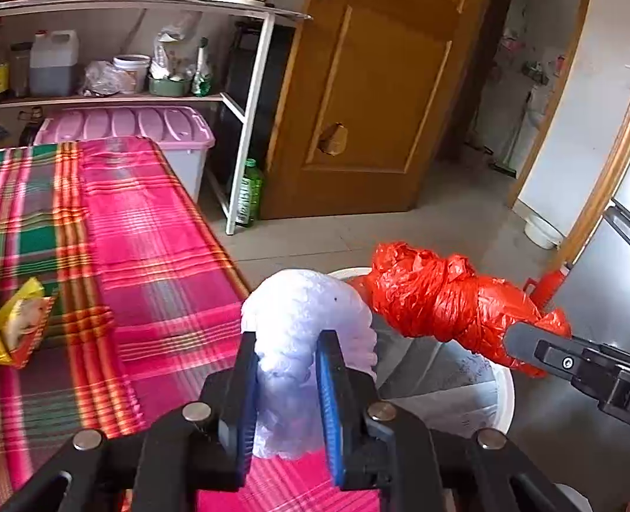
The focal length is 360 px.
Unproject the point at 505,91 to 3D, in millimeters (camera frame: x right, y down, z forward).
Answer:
(1773, -1480, 2738)

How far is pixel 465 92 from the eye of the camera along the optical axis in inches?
95.57

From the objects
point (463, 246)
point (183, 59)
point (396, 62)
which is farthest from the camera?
point (463, 246)

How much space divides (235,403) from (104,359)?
149mm

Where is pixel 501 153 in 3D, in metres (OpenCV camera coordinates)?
(1.854, -0.988, 3.138)

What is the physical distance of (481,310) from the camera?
0.175m

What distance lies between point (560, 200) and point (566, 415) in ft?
6.189

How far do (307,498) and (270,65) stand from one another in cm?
117.7

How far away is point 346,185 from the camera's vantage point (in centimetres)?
138.5

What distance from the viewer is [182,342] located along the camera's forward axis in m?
0.214

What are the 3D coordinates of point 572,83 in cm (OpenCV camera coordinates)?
(165.9, -106.1, 167.4)

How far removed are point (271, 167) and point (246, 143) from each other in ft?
0.638

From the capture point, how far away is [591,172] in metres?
1.720

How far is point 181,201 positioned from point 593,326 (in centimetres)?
70.7

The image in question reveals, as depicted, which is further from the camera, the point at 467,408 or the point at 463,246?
the point at 463,246

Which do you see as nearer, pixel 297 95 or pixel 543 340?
pixel 543 340

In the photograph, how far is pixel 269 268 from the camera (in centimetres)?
109.5

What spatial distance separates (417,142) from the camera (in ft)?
4.691

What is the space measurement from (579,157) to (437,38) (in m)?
1.377

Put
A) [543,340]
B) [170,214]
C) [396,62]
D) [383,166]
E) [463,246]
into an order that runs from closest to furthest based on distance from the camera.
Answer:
[543,340] → [170,214] → [396,62] → [383,166] → [463,246]

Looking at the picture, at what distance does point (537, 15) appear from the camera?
227.0cm

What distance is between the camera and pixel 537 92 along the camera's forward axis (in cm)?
281.5
